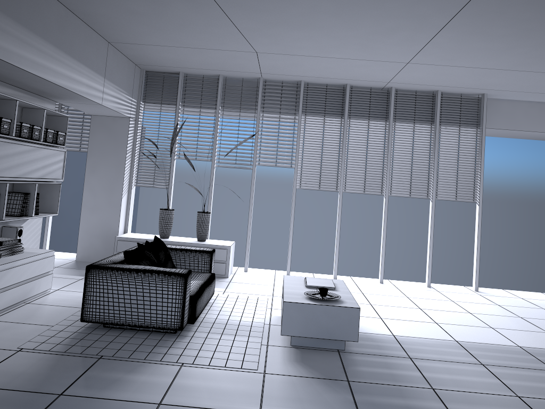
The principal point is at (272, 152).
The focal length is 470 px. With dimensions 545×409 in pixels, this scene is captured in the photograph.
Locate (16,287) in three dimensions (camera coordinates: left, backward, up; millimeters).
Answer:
(2440, -4475, -1292)

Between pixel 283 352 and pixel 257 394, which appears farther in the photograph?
pixel 283 352

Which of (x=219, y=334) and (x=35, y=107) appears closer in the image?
(x=219, y=334)

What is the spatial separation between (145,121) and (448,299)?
206 inches

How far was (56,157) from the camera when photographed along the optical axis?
561cm

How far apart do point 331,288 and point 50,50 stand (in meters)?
3.66

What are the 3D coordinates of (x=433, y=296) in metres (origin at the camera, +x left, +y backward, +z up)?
(-2.23, -6.49, -2.00)

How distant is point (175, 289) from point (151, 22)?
293cm

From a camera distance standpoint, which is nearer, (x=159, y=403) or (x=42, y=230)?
(x=159, y=403)

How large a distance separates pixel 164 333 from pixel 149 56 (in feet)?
13.3

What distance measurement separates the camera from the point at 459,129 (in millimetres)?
7452

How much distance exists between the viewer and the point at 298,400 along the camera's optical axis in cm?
300

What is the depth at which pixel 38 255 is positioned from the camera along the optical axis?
4.87 metres

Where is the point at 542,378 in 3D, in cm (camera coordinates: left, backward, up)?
(-214, -372, -179)

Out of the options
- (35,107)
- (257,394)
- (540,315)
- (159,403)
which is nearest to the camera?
(159,403)

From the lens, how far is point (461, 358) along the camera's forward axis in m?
4.04

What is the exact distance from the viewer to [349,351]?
13.1 ft

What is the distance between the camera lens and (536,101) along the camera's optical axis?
7.63 meters

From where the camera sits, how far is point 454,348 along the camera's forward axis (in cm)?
431

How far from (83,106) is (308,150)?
3383 mm

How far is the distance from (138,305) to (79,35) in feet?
10.2

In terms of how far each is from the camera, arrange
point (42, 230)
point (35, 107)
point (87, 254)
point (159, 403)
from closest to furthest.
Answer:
point (159, 403) < point (35, 107) < point (87, 254) < point (42, 230)

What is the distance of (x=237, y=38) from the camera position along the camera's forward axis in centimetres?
555
